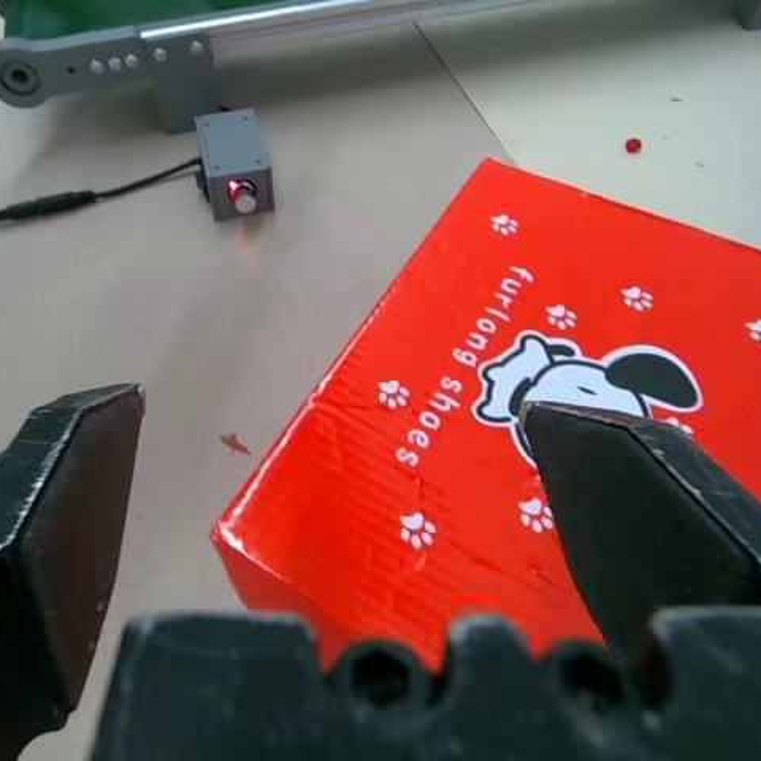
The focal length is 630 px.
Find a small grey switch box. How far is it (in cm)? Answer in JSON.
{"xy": [235, 160], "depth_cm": 35.9}
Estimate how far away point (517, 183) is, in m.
0.27
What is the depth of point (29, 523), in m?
0.06
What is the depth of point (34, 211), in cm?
38.0
